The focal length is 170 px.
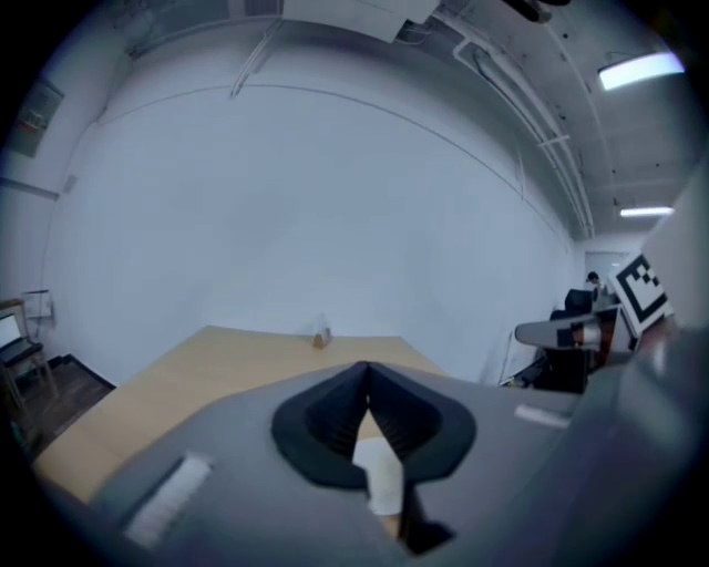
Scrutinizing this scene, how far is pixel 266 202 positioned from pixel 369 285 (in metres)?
0.62

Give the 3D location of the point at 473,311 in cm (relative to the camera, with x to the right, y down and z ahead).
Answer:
(82.7, 20.8, 105.3)

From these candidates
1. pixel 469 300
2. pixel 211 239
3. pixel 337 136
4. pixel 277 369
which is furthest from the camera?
pixel 469 300

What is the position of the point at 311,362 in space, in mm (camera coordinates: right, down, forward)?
(-158, 274, 529)

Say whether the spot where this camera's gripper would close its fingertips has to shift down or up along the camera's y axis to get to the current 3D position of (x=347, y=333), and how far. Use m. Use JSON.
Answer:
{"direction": "down", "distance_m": 0.196}

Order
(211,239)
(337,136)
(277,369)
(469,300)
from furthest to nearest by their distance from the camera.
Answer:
(469,300)
(337,136)
(211,239)
(277,369)

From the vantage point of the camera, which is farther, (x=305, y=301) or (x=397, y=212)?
(x=397, y=212)

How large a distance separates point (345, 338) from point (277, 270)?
0.44m

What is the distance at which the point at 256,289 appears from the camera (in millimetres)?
667

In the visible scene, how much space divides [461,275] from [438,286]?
0.22 meters

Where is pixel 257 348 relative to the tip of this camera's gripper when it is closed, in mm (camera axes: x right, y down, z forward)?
(-380, 189, 431)

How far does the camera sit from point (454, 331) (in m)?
1.01

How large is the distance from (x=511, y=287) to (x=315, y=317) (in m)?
1.66

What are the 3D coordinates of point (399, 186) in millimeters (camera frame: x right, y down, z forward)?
(226, -531, 834)

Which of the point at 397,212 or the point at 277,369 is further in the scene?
the point at 397,212

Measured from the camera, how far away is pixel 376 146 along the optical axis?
0.78 metres

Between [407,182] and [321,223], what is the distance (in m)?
0.55

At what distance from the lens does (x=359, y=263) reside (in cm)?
79.3

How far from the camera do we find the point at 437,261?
36.53 inches

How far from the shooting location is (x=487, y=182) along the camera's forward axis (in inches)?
42.00

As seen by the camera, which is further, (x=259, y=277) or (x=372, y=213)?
(x=372, y=213)

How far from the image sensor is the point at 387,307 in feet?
2.78

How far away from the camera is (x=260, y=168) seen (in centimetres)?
63.1

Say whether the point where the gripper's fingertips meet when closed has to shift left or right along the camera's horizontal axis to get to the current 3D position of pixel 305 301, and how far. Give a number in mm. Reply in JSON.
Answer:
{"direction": "left", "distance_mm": 247}

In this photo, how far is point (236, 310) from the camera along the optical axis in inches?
25.33

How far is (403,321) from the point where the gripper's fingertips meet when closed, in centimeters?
82.5

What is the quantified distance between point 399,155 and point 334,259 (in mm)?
732
